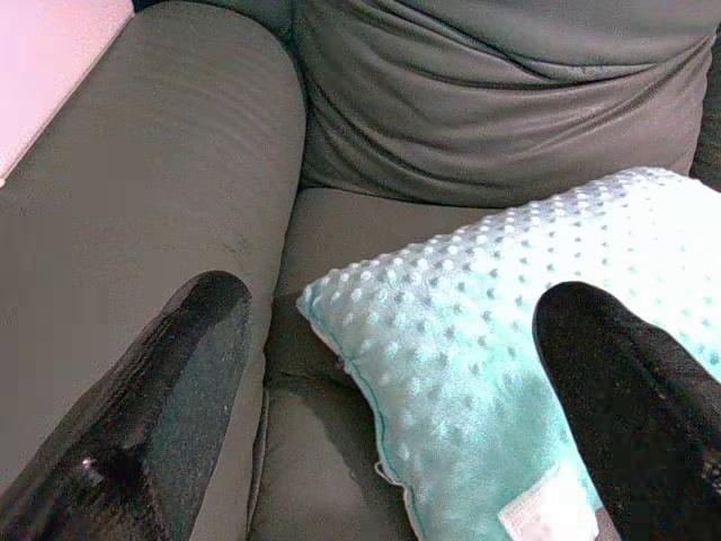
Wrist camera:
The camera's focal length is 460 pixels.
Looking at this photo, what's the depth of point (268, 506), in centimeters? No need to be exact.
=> 30 cm
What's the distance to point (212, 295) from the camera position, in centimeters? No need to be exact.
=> 9 cm
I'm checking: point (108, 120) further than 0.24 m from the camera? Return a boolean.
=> true
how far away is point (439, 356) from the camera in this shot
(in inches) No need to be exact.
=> 12 in
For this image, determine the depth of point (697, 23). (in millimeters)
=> 502 mm
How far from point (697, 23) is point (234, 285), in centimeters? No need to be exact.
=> 63 cm
